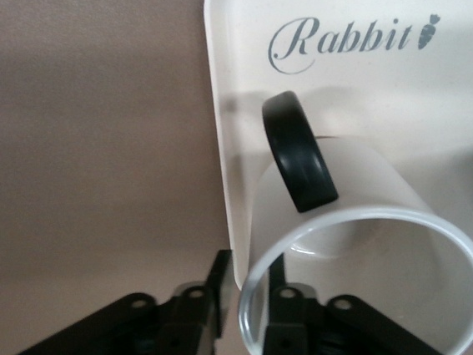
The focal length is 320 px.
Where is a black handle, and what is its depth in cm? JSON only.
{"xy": [295, 150], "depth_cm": 11.1}
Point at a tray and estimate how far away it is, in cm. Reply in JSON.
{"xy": [403, 53], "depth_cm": 16.7}
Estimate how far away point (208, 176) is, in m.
0.20
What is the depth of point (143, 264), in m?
0.22
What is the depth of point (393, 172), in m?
0.16
